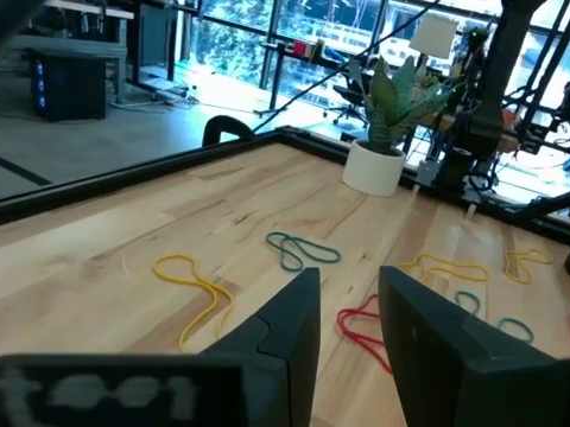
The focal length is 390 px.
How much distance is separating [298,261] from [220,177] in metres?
0.233

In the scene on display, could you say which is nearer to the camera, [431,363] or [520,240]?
[431,363]

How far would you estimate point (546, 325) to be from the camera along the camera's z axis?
39.9 cm

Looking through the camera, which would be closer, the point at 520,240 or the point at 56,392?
the point at 56,392

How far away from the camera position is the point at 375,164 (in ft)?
2.088

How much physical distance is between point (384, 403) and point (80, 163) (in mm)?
2744

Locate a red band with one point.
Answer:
(359, 327)

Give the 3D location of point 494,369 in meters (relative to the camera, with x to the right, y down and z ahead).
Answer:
(0.030, 0.022, 0.052)

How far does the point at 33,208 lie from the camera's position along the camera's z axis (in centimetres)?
40.6

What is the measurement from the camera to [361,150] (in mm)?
638

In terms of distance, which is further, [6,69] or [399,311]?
[6,69]

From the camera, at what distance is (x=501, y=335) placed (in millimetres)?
64

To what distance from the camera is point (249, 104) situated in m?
4.165

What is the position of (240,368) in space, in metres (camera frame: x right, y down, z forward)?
(-0.004, 0.015, 0.036)

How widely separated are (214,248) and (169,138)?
3.158 metres

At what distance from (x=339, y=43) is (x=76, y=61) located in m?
2.312

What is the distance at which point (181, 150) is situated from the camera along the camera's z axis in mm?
3187

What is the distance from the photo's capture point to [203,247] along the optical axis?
415 mm
